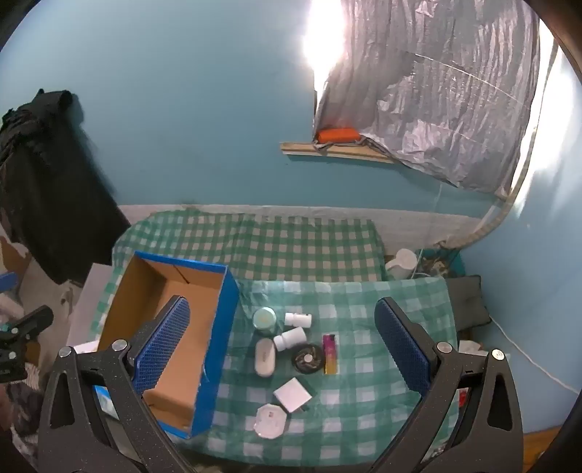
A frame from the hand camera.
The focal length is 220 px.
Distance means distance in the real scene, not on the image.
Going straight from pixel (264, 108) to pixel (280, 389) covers 0.783 m.
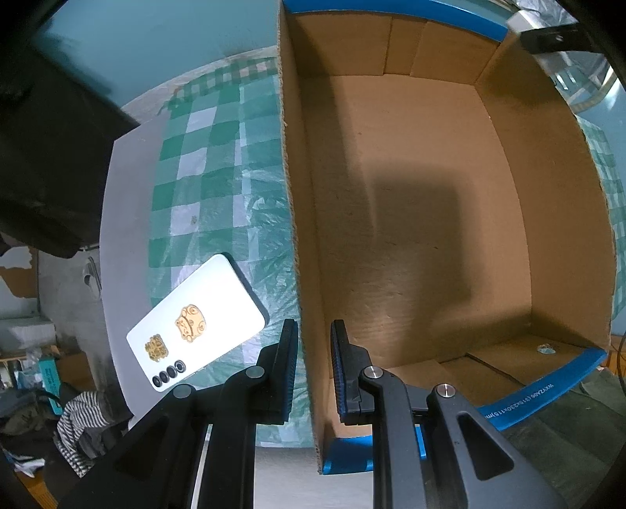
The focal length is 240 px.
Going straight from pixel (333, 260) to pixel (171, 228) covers 0.166 m.
